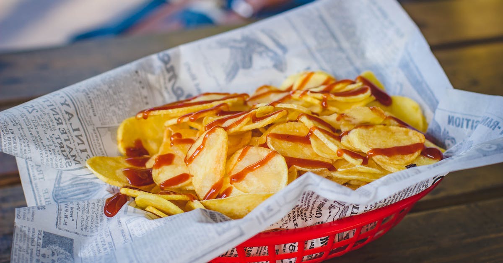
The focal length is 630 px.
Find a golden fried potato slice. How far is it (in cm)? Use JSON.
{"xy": [193, 105], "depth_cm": 39.5}
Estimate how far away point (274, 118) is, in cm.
37.0
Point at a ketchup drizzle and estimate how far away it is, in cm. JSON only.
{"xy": [308, 163], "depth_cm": 36.4}
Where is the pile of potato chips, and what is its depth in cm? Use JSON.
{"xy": [263, 144], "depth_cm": 37.4}
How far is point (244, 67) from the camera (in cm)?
46.9
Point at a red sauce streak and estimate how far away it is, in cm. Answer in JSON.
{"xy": [189, 104], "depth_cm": 39.9}
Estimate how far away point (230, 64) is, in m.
0.47
